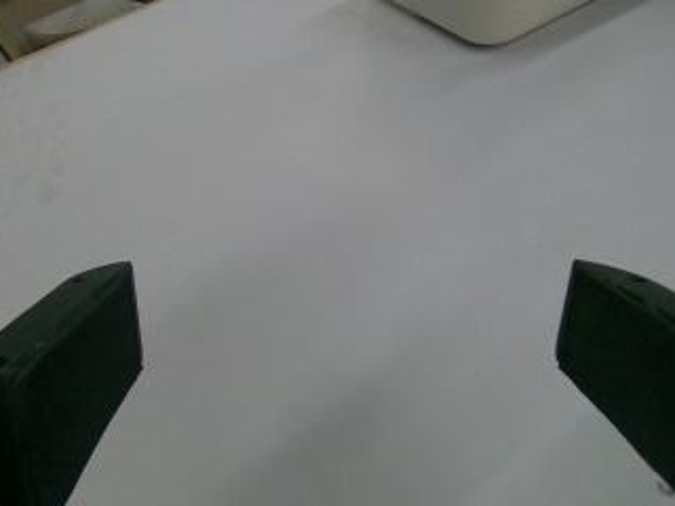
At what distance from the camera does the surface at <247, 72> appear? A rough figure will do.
Depth: 29 cm.

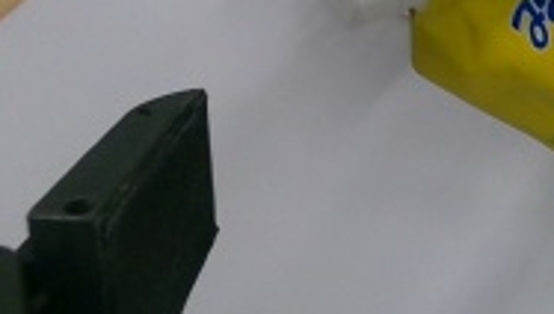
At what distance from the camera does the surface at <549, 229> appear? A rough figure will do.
Depth: 26 cm.

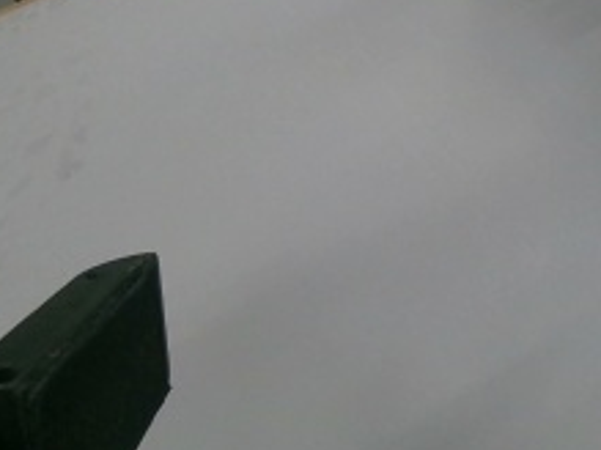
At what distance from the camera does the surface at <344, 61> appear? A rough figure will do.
Depth: 27 cm.

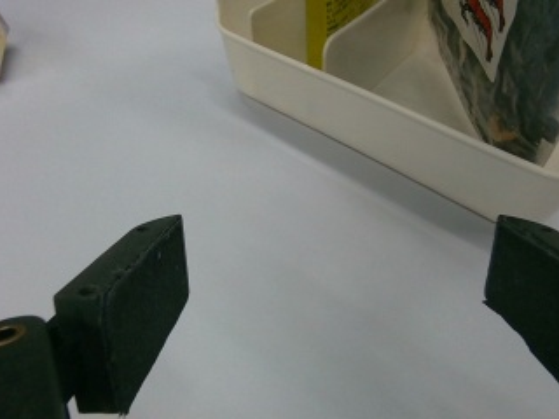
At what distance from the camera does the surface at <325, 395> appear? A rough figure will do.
Depth: 15 cm.

